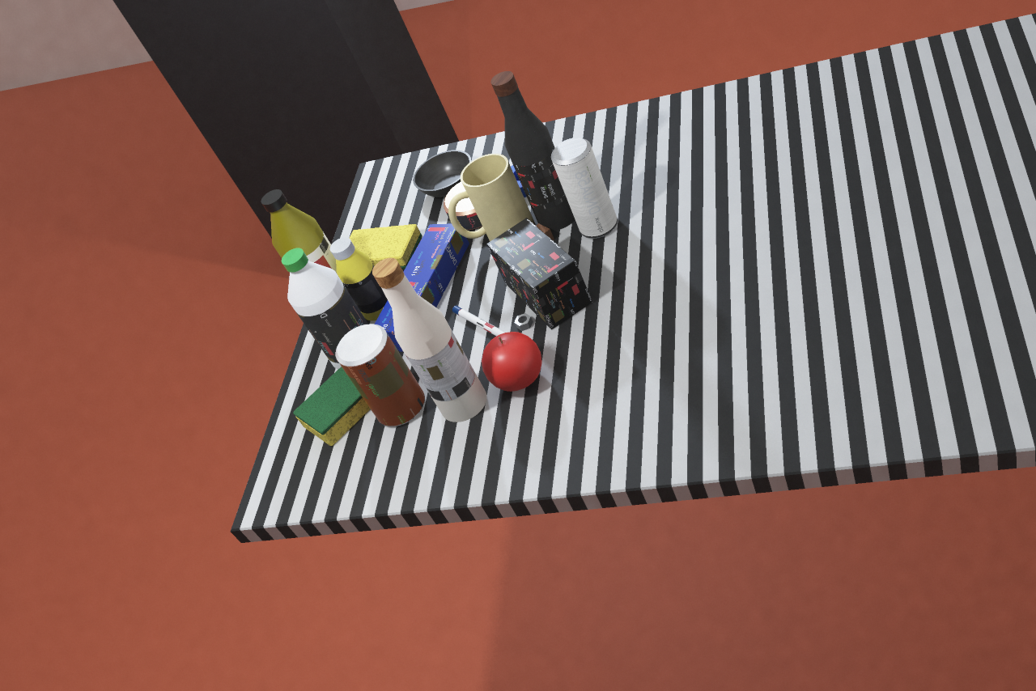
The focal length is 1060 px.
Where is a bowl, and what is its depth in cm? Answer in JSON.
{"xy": [441, 172], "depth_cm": 163.3}
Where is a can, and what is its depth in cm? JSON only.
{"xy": [380, 375], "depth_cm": 123.4}
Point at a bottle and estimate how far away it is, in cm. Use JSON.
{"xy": [430, 346], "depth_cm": 118.0}
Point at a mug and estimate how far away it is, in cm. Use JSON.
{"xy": [490, 198], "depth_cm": 139.7}
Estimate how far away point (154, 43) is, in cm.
254.7
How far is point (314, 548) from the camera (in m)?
2.37
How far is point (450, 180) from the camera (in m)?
1.62
